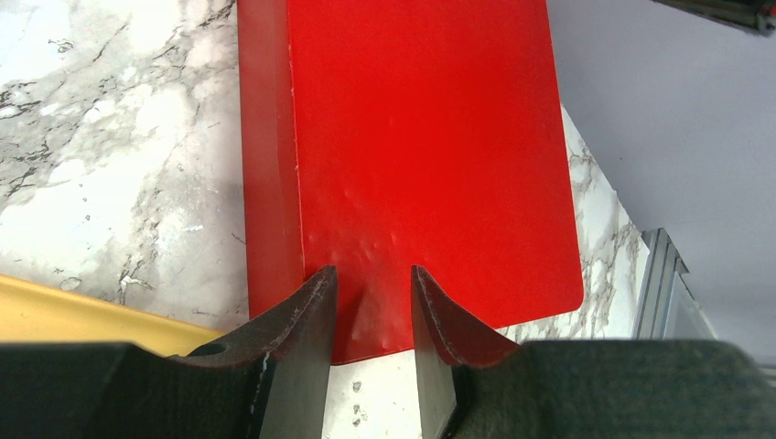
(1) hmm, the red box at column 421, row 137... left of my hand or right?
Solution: right
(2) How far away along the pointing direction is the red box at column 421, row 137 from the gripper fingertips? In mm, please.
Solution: about 75 millimeters
